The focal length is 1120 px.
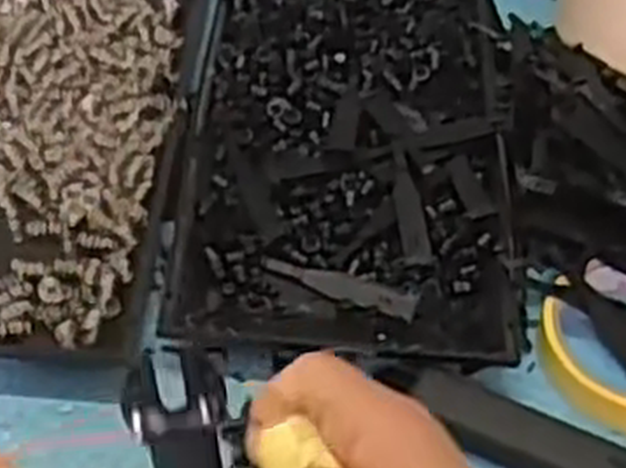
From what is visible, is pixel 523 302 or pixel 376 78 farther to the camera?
pixel 376 78

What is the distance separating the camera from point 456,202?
1.762 feet

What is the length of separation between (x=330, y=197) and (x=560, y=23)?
0.636 ft

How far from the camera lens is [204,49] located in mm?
608

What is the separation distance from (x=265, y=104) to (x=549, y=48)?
16.6 centimetres

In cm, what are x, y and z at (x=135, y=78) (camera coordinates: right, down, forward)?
(-9.3, -8.2, 59.3)

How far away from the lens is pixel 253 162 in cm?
55.5

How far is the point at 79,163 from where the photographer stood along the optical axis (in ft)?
1.793

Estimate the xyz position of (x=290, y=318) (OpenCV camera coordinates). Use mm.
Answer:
(-10, 38, 501)

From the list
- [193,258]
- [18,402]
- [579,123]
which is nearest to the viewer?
[18,402]

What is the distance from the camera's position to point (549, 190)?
546mm

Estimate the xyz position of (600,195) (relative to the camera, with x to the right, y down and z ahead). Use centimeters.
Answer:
(13.8, -1.8, 53.5)

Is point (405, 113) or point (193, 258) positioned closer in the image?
point (193, 258)

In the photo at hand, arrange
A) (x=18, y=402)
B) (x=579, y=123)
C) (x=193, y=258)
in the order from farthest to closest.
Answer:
(x=579, y=123), (x=193, y=258), (x=18, y=402)

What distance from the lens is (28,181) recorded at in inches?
21.36

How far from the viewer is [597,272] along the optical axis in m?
0.513

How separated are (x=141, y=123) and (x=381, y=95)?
12.6 centimetres

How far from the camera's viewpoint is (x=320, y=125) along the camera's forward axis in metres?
0.575

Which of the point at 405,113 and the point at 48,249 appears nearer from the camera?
the point at 48,249

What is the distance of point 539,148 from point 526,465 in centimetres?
19.0

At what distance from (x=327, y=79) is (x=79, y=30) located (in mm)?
137

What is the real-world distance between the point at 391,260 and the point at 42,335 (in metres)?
0.160

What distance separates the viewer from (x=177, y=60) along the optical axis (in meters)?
0.606
